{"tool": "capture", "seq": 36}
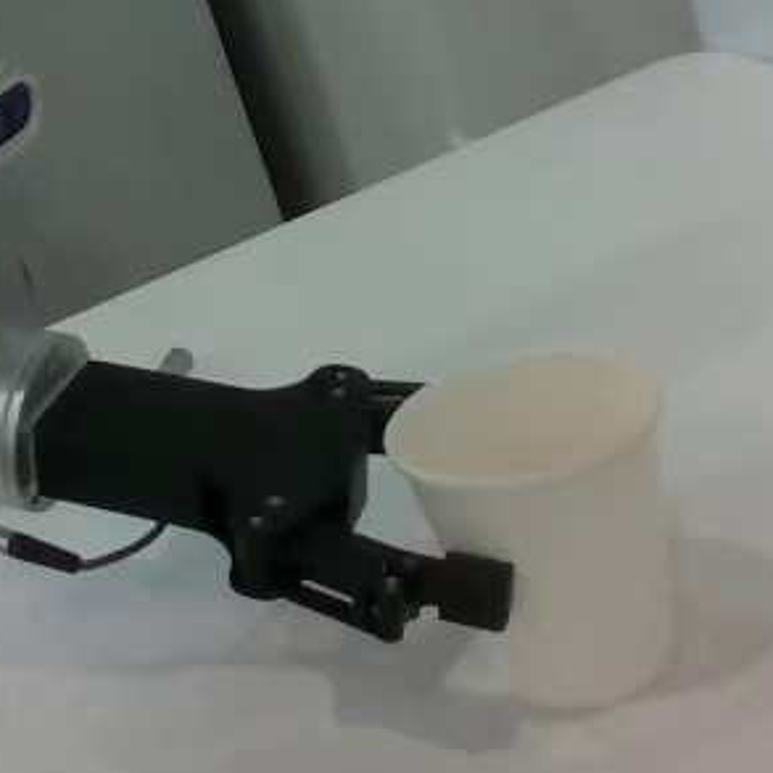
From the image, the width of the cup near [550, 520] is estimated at 0.064 meters.
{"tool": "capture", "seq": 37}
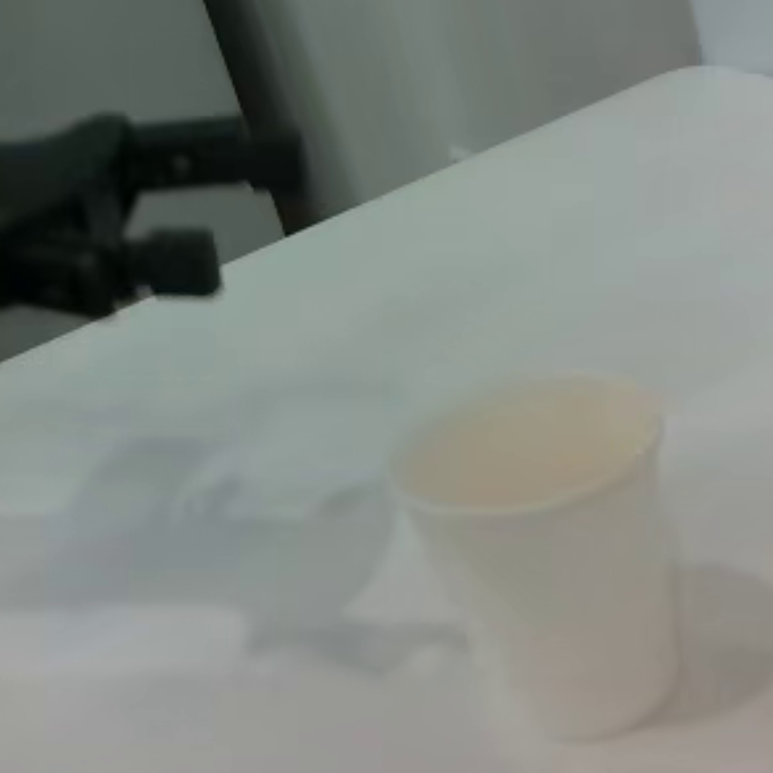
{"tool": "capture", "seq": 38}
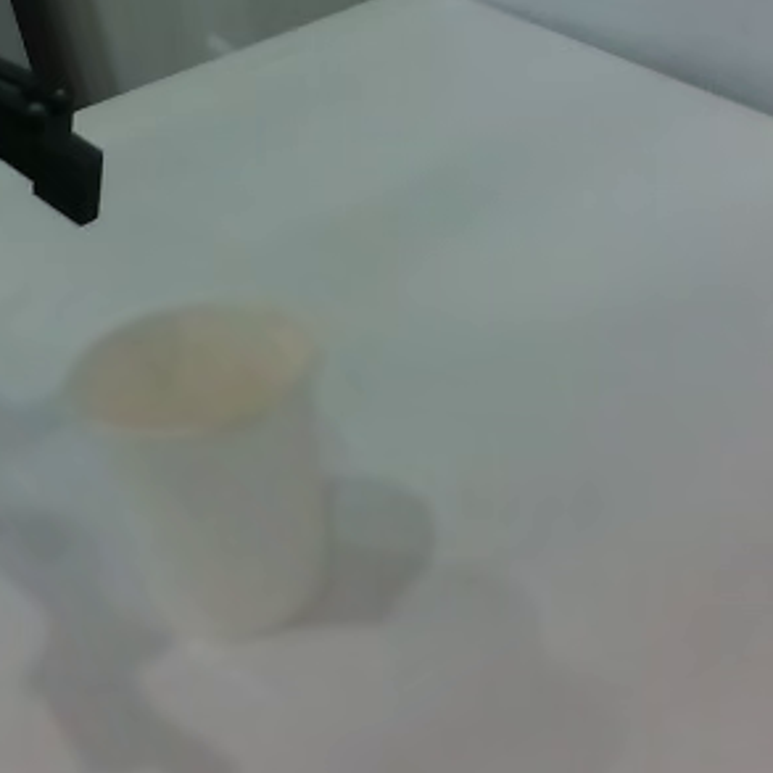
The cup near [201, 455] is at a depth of 0.440 meters.
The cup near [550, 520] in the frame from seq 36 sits 0.414 meters from the camera.
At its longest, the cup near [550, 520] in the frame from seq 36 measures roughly 0.098 meters.
